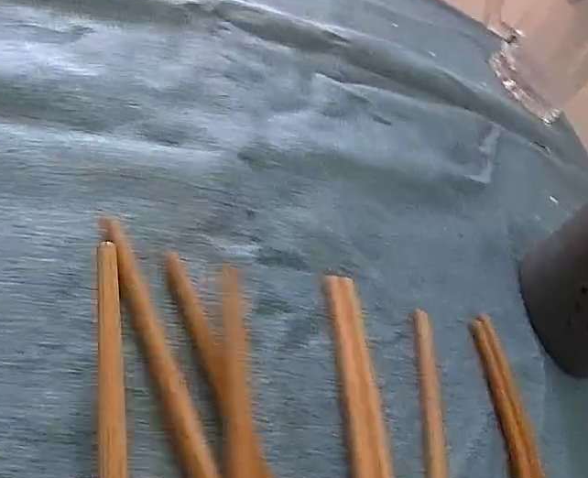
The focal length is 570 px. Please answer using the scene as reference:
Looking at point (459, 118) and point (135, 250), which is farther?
point (459, 118)

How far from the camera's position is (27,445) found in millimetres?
117

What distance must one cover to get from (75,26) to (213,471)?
0.622 ft

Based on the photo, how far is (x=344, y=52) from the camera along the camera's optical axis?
1.042 feet

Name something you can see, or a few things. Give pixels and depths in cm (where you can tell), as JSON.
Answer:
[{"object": "clear glass mug", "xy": [559, 25]}, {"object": "table", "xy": [28, 43], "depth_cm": 20.1}]

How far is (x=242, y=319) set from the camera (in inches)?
6.76

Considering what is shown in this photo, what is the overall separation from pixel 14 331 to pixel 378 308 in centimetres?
13.0

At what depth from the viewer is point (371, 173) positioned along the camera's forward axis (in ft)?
0.845

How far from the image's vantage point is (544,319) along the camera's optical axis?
263 mm

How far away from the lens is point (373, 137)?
27.8 centimetres

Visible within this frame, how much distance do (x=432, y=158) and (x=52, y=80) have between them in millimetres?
195

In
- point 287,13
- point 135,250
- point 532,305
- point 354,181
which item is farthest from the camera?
point 287,13

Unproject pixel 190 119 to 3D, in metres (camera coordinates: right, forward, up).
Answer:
(-0.038, 0.217, 0.047)

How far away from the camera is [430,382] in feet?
0.653

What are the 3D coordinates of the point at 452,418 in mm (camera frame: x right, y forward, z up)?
(63, 200, -63)

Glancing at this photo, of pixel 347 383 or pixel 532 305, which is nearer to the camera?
pixel 347 383

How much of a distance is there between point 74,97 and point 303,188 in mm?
94

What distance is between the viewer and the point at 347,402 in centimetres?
17.3
